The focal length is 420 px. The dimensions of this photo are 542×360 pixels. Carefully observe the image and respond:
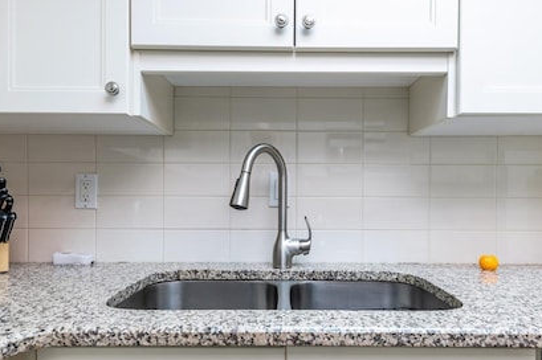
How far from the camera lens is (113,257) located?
1428 millimetres

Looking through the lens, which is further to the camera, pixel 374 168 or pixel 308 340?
pixel 374 168

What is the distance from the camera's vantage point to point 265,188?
142 centimetres

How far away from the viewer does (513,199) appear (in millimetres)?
1419

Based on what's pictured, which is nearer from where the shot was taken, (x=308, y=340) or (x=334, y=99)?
(x=308, y=340)

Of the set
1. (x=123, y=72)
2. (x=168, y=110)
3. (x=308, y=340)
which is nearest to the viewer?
(x=308, y=340)

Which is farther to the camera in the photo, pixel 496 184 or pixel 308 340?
pixel 496 184

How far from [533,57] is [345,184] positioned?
2.10 ft

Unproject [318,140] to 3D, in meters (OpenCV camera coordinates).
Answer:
(0.16, -0.13, 1.43)

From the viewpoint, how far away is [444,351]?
74 centimetres

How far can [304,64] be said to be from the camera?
110cm

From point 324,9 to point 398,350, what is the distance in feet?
2.69

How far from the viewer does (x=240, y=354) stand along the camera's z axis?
752 mm

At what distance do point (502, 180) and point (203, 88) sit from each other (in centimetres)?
108

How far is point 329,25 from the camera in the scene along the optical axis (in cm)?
107

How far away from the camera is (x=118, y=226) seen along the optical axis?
143 cm

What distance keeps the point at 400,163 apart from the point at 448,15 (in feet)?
1.67

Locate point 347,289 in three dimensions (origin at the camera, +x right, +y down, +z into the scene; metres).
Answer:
(0.25, 0.35, 1.30)

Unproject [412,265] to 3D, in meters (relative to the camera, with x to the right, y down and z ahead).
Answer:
(0.48, 0.29, 1.39)

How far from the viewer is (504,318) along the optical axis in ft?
2.58

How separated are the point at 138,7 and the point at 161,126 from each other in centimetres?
34

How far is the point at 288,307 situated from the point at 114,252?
2.06ft

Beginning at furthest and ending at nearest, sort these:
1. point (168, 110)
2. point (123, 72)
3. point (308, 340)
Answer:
point (168, 110), point (123, 72), point (308, 340)
